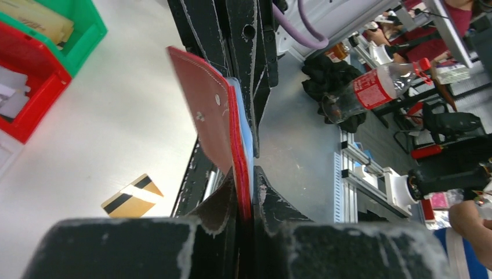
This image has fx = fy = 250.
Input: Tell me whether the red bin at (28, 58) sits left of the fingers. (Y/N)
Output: Y.
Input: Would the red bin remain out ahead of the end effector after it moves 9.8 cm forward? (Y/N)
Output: Y.
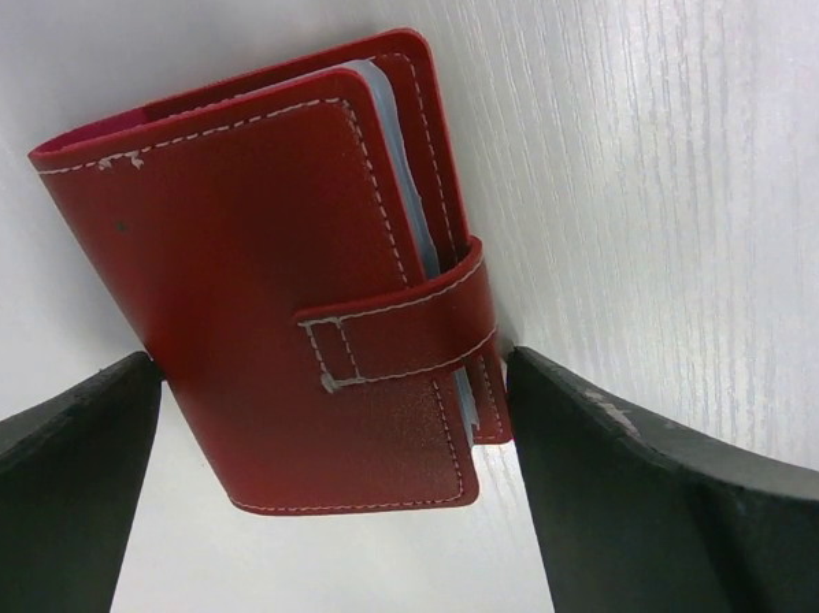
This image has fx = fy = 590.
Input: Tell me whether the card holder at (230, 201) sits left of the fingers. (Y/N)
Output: Y.
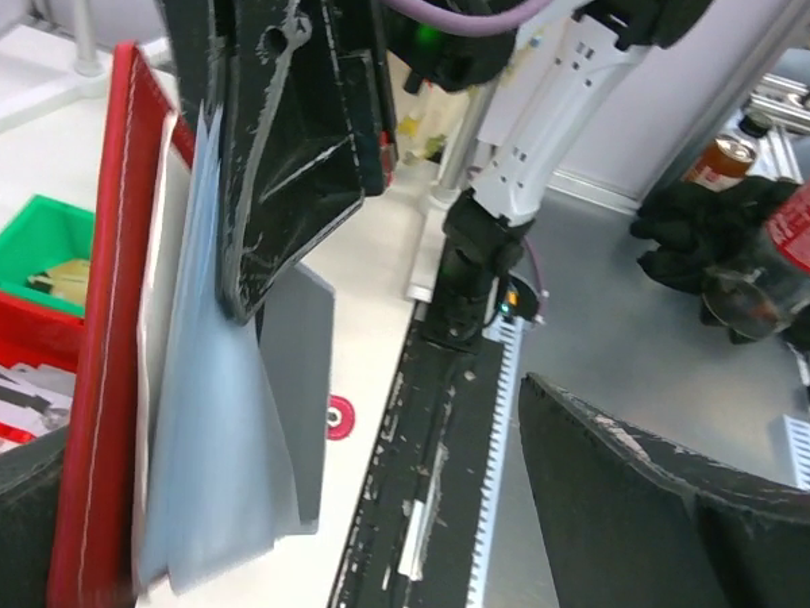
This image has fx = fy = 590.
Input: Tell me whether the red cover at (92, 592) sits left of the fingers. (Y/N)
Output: Y.
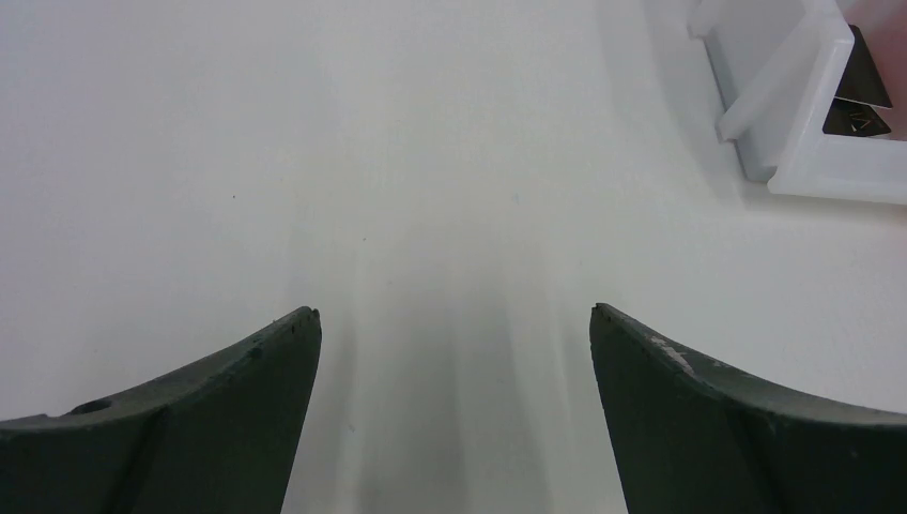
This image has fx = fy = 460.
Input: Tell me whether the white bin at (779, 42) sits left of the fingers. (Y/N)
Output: N.
